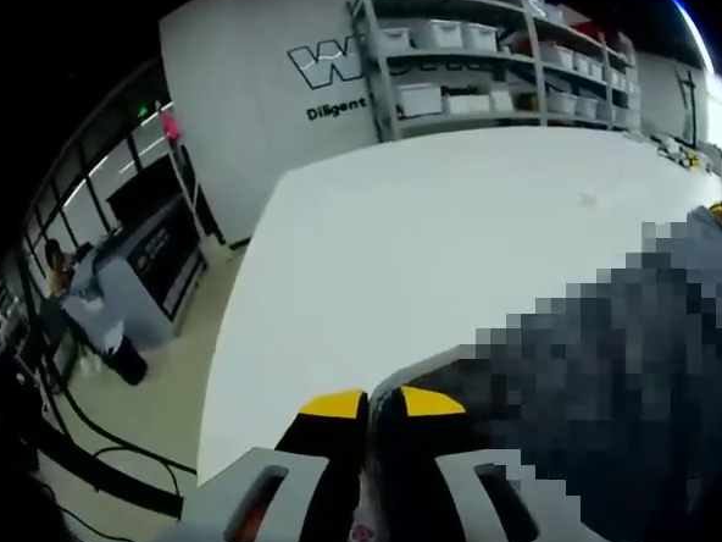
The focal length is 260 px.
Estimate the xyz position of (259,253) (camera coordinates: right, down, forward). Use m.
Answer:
(-0.127, -0.022, 0.306)

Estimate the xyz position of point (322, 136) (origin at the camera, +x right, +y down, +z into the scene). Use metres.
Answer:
(-0.354, -1.193, 2.075)

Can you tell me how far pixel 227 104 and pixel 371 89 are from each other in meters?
1.252

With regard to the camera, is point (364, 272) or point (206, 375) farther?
point (206, 375)

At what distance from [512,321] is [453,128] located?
2600 millimetres

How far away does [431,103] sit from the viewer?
1.765 meters

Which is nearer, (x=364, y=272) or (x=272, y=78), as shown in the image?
(x=364, y=272)

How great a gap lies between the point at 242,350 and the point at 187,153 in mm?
2217

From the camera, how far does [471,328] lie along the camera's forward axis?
0.147m

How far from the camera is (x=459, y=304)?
16.6 centimetres

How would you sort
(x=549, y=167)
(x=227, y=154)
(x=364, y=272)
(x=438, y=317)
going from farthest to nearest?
(x=227, y=154) > (x=549, y=167) > (x=364, y=272) > (x=438, y=317)

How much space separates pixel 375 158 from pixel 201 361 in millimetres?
1397

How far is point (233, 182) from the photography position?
2.012 meters

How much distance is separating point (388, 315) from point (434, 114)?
221.8 centimetres

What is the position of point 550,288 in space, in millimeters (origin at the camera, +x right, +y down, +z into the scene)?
(136, 12, 151)

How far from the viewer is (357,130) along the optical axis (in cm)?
210.5

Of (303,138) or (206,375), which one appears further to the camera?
(303,138)

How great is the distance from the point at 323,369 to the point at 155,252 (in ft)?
6.232

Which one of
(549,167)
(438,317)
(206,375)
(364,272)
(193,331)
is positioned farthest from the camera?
(193,331)

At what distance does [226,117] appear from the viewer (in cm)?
169.6

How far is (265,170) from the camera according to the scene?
6.751 ft

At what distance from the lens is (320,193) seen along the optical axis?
1.432ft

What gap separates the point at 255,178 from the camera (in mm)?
2065
